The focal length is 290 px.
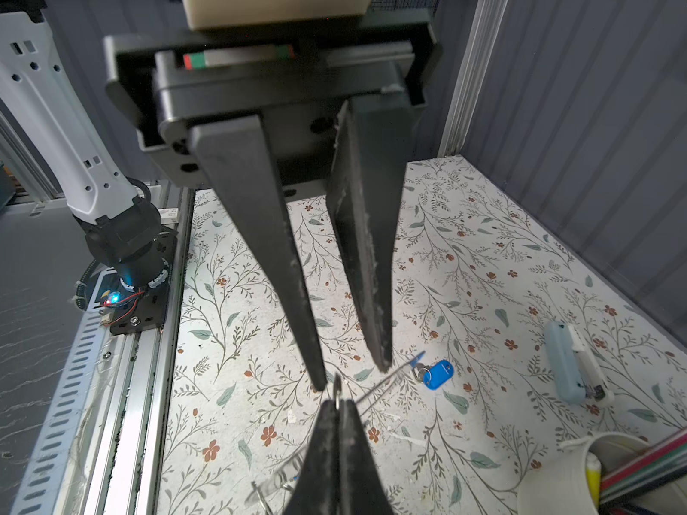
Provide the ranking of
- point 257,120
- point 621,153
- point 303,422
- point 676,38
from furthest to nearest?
point 621,153
point 676,38
point 303,422
point 257,120

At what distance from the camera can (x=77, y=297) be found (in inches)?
17.78

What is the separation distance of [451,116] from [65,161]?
833 mm

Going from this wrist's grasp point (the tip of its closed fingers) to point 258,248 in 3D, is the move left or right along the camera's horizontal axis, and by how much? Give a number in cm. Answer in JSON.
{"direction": "left", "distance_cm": 2.2}

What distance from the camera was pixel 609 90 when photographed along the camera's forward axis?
1.589ft

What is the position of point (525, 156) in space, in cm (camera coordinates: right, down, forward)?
(41.4, -21.6, 65.9)

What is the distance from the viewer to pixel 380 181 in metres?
0.088

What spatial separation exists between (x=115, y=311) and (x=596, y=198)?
0.833 metres

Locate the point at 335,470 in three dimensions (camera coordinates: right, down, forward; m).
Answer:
(-0.002, 0.046, 0.068)

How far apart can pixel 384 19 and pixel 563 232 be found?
684 mm

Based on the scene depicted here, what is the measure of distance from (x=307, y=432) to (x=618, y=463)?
0.969 ft

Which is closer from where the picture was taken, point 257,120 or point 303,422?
point 257,120

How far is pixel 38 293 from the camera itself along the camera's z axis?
0.457 metres

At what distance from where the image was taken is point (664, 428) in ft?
1.182

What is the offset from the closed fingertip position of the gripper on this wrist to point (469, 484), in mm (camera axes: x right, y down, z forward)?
(137, 179, 221)

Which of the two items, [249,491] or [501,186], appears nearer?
[249,491]

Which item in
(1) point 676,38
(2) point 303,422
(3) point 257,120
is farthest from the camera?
(1) point 676,38

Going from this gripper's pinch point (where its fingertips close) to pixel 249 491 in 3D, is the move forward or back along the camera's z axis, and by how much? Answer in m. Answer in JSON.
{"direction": "forward", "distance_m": 0.209}

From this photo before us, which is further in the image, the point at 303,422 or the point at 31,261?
the point at 31,261

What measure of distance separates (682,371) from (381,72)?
0.593 meters

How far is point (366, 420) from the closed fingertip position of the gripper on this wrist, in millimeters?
293

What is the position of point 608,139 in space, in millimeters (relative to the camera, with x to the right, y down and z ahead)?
(457, -191, 500)

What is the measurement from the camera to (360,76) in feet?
0.278

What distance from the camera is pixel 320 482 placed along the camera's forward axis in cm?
6.3

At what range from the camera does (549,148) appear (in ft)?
1.972

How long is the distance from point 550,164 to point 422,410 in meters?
0.548

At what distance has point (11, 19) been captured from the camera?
0.246 meters
